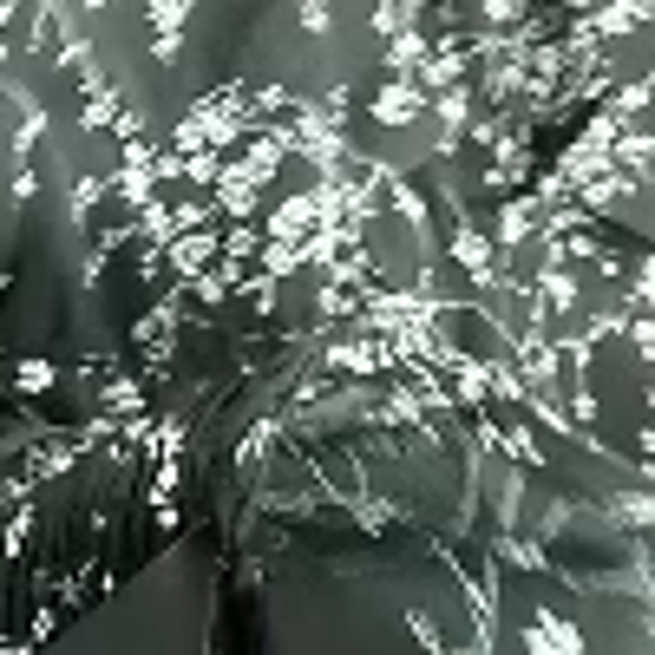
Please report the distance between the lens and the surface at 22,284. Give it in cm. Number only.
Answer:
31.3
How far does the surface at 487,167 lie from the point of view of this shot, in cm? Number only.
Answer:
44.4
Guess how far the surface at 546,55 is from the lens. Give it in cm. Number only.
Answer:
45.1
